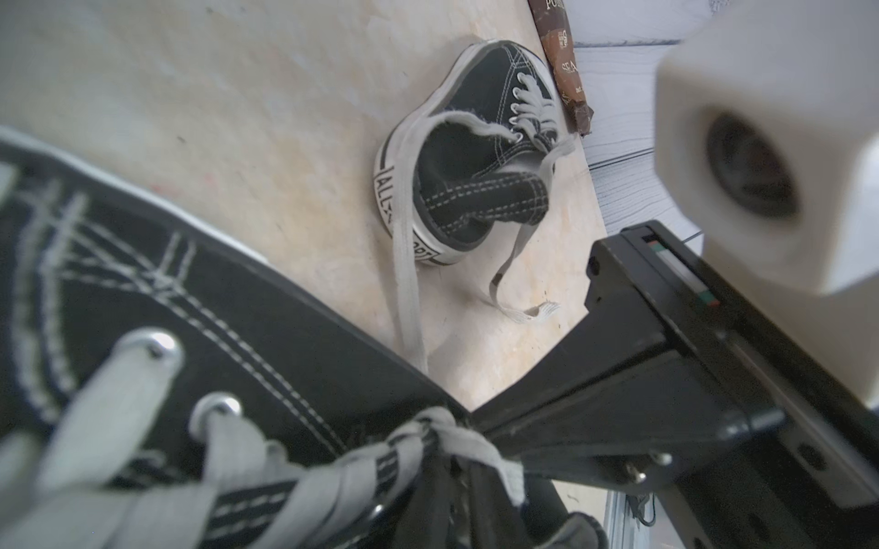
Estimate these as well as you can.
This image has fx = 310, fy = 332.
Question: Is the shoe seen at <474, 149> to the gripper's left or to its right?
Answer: Right.

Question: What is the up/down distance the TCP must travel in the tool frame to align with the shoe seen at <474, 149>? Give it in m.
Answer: Up: 0.077 m.

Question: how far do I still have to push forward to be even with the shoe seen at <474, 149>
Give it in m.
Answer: 0.102 m.

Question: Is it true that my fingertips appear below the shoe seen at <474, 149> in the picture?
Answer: Yes.

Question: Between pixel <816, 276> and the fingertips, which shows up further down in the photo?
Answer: The fingertips.

